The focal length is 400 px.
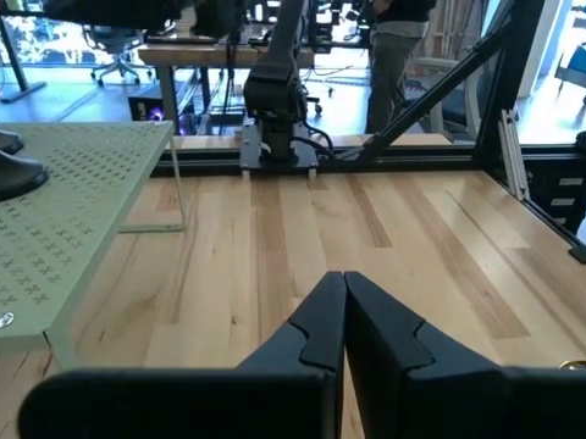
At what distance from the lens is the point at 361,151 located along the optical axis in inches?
26.86

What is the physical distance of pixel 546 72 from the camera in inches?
164.97

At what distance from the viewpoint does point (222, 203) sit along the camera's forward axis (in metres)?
0.604

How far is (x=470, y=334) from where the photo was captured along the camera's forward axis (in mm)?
375

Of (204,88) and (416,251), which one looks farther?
(204,88)

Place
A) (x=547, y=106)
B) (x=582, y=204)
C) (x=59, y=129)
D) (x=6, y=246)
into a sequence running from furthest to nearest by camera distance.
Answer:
(x=547, y=106) → (x=582, y=204) → (x=59, y=129) → (x=6, y=246)

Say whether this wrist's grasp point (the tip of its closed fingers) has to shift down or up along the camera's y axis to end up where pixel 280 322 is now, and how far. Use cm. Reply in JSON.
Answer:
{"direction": "down", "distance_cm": 8.2}

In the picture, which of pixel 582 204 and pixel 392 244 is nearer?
pixel 392 244

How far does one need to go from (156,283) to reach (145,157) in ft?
0.474

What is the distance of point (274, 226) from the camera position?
545 millimetres

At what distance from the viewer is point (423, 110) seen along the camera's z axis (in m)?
0.642

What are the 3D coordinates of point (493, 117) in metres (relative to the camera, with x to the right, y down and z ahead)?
(0.341, -0.173, 0.656)

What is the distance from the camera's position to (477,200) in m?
0.613

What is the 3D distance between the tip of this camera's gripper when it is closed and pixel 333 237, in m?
0.416

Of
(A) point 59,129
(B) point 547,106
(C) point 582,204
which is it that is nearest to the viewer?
(A) point 59,129

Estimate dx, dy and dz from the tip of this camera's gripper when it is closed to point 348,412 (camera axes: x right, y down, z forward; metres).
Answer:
(0.029, 0.132, 0.198)

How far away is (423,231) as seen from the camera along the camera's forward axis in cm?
53.5

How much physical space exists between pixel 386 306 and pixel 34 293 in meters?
0.212

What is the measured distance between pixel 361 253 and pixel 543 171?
457 millimetres

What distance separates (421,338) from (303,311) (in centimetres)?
2.4

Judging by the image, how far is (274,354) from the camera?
0.206 ft

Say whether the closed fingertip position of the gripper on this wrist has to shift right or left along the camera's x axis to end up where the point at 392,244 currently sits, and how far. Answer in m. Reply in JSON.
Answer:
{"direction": "right", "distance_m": 0.115}

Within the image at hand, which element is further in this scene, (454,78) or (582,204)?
(582,204)

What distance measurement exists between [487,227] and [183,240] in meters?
0.416

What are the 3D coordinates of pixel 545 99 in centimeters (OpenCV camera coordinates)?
(255.6, -122.0, 388.2)

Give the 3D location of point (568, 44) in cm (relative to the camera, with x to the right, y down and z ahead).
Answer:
(287.0, -182.8, 397.9)

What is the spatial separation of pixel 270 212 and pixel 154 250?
0.168 meters
